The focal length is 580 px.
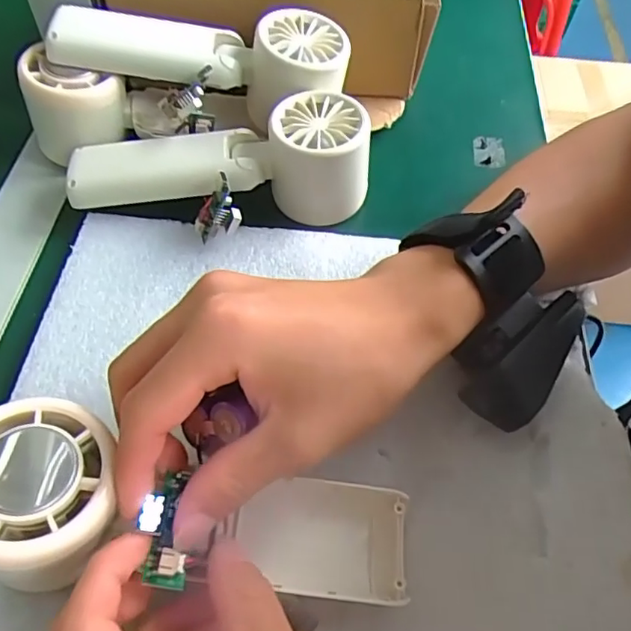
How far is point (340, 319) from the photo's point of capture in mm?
202

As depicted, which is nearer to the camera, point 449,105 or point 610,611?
point 610,611

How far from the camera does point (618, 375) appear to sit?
119.3 centimetres

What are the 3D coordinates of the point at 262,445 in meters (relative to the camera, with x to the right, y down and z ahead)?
(-0.018, 0.043, 0.195)

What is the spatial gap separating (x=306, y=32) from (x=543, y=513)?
28.0cm

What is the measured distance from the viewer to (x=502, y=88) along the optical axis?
16.56 inches

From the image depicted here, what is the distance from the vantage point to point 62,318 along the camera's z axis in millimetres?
289

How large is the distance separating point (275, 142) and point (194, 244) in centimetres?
7.0

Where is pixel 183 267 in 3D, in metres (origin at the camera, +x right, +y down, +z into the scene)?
(-0.070, -0.026, 0.310)

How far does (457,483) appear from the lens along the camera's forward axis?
0.253 meters

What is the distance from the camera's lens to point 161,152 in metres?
0.324

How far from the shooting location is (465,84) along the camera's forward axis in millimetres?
422

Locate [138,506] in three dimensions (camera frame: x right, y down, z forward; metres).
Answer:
(-0.059, 0.064, 0.195)

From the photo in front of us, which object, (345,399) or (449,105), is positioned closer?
(345,399)

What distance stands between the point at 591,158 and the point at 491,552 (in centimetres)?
19.8

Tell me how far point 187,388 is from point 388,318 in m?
0.075

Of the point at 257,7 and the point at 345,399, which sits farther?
the point at 257,7

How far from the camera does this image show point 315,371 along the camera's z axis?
19.0cm

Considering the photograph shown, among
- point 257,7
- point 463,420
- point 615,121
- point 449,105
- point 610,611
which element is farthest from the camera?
point 449,105

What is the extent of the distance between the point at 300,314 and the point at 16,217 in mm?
224

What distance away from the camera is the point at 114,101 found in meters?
0.334

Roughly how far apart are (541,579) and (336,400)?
0.119m

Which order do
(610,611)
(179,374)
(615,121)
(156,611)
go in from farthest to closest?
1. (615,121)
2. (610,611)
3. (156,611)
4. (179,374)
